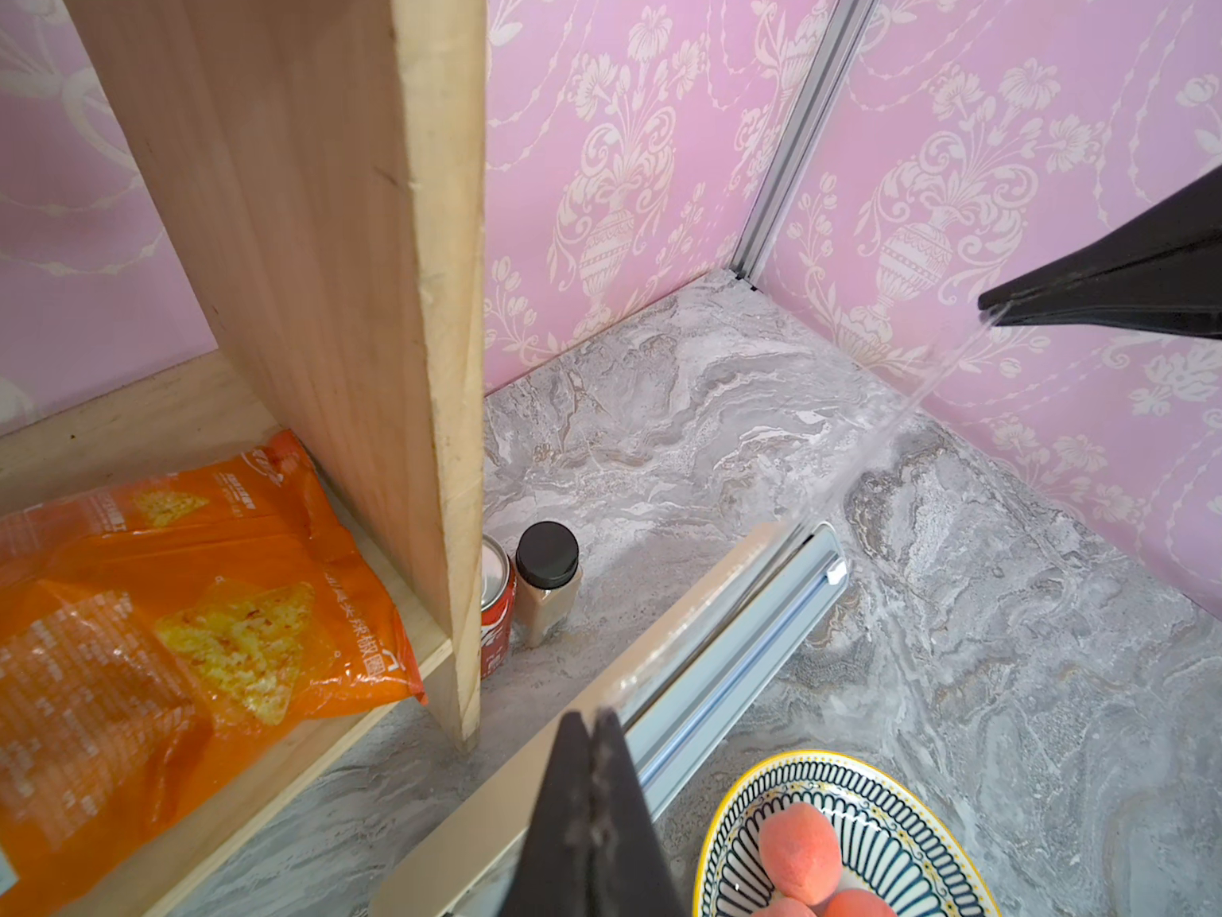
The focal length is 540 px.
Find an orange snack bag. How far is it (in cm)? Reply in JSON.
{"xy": [180, 616], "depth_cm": 14.8}
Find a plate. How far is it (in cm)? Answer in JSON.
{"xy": [901, 855], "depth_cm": 37.1}
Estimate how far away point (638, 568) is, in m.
0.485
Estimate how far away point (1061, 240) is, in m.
0.577
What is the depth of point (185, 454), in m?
0.242
